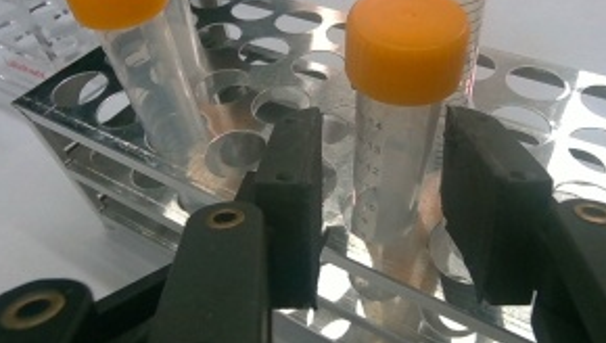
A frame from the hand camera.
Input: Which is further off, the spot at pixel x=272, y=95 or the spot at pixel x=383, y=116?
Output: the spot at pixel x=272, y=95
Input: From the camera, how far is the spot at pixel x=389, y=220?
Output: 9.4 cm
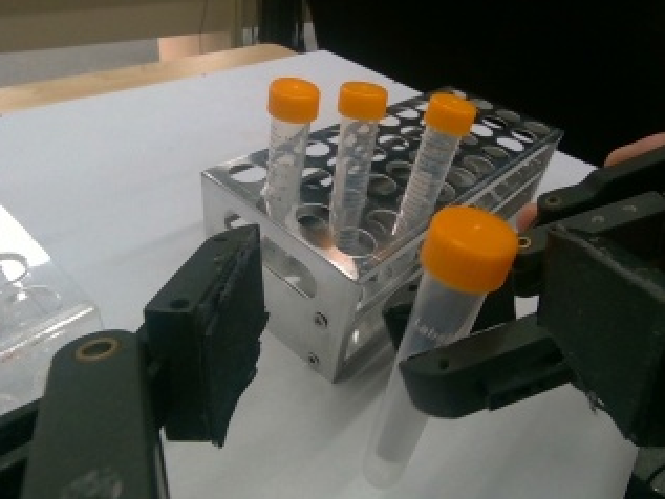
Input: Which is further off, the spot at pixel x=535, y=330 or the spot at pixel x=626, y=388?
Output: the spot at pixel x=535, y=330
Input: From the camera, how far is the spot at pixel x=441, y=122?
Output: 19.1 cm
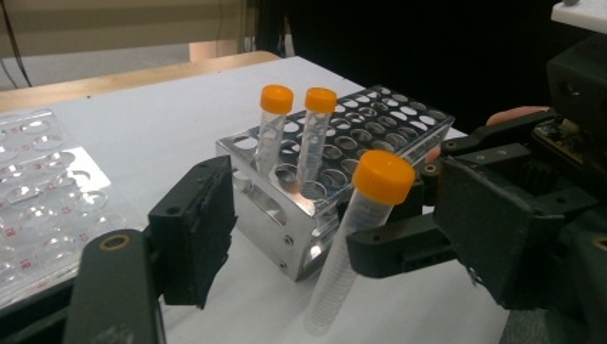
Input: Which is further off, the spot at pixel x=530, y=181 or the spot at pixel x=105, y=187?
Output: the spot at pixel x=105, y=187
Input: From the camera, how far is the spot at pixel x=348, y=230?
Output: 13.0 cm
